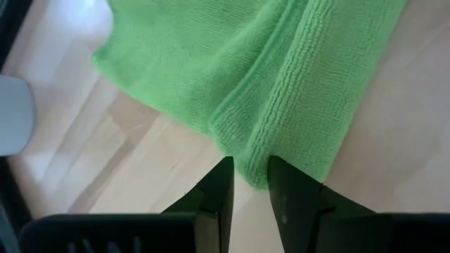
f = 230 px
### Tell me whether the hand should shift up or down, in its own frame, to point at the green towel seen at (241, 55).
Up.

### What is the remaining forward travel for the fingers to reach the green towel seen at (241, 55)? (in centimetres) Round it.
5 centimeters.

